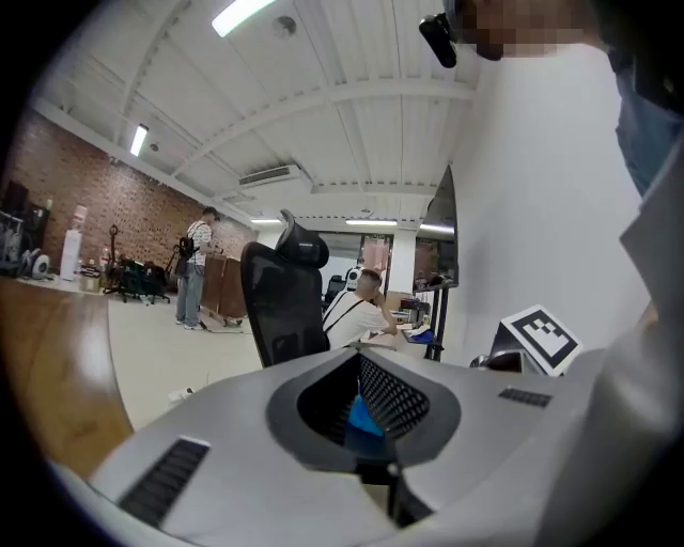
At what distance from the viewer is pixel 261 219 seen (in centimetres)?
423.5

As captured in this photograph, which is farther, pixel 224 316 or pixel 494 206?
pixel 224 316

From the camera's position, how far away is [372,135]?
1.755 m

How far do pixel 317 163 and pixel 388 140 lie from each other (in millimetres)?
1232

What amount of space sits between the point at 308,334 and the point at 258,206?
4434mm

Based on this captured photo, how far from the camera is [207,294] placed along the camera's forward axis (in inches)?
82.02

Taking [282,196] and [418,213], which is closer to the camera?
[282,196]

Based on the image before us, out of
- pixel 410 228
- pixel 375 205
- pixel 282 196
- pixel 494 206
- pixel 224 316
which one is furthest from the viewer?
pixel 410 228

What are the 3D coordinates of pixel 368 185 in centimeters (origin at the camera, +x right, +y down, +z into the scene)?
(24.2, -155.1, 282.3)

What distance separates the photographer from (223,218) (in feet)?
12.338

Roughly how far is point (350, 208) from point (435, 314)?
323.7 centimetres

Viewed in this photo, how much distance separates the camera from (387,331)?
1268mm

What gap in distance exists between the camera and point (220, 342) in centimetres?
151.1

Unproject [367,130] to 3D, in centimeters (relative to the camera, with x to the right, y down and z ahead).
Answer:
(15.1, -176.4, 170.0)

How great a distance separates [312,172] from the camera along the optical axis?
2644 millimetres

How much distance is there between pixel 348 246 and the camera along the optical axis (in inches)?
184.20

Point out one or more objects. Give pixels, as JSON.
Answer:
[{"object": "blue bag", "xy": [363, 413]}]

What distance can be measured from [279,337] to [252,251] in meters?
0.249
